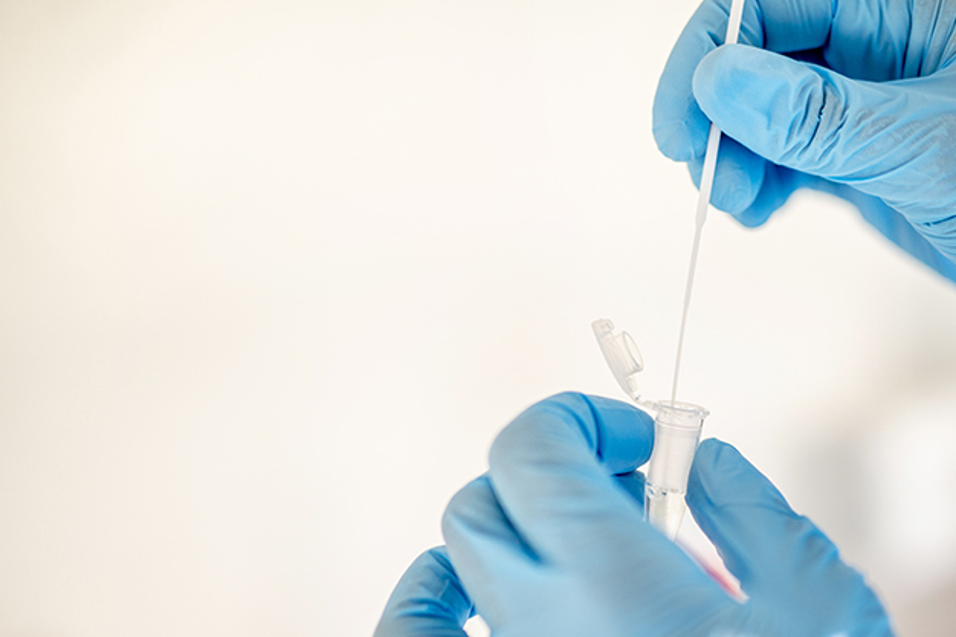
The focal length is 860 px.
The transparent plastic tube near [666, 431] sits 19.7 cm from the camera.
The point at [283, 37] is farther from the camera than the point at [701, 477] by 4.9 cm.
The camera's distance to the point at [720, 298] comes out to 29.1 cm.
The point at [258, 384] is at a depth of 26.0 cm.
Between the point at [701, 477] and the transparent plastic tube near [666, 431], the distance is 1.5 cm.
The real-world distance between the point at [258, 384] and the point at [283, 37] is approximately 10.2 cm.
